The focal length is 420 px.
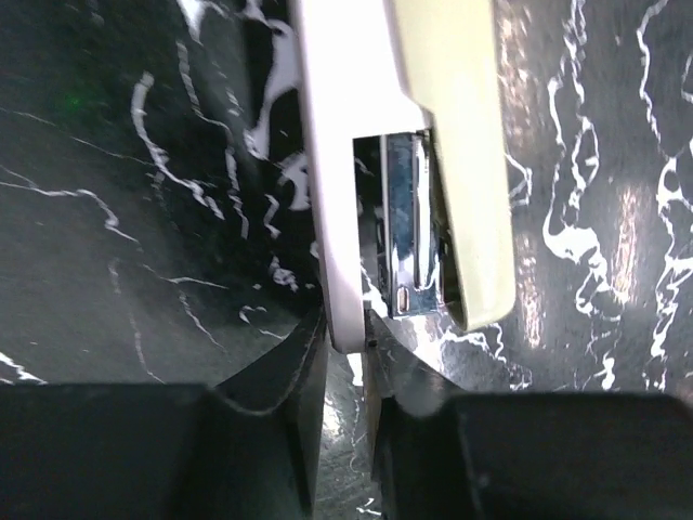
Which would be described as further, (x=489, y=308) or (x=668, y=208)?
(x=668, y=208)

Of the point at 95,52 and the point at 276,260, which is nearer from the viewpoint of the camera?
the point at 95,52

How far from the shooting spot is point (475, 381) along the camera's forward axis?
0.656 feet

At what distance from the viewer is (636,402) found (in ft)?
0.110

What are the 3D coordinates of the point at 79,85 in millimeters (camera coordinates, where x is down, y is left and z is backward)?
(-41, 62, -97)

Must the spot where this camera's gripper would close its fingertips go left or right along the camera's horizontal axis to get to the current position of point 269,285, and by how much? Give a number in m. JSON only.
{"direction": "left", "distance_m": 0.024}

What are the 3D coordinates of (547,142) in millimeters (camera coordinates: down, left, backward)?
(-42, -68, -144)

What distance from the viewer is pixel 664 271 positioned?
202 mm

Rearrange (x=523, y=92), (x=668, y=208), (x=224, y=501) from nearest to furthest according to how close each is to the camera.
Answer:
1. (x=224, y=501)
2. (x=523, y=92)
3. (x=668, y=208)

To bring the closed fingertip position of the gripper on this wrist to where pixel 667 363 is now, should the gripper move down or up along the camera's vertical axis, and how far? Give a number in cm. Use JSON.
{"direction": "down", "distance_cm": 4.0}

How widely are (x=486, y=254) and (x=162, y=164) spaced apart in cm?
8.7

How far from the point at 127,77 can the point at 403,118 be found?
0.066 meters

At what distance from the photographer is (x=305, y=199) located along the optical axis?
128 millimetres

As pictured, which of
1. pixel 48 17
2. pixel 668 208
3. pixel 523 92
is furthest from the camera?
pixel 668 208

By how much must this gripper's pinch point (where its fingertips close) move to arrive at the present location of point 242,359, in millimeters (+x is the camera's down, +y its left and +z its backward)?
(15, 36, -1)

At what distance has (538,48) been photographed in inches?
4.96

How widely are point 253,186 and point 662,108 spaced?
14.9 cm

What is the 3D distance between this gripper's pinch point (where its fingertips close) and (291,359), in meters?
0.054

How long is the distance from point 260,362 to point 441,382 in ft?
0.130

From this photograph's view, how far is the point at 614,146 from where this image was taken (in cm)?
15.4

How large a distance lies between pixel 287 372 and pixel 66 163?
7.6 cm

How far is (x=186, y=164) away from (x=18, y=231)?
0.046 metres

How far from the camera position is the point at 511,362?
0.658 feet

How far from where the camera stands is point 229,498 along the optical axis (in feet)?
0.128

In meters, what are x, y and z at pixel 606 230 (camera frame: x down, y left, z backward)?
(-0.014, -0.108, -0.175)

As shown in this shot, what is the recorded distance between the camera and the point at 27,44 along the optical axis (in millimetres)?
91

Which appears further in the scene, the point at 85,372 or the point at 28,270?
the point at 85,372
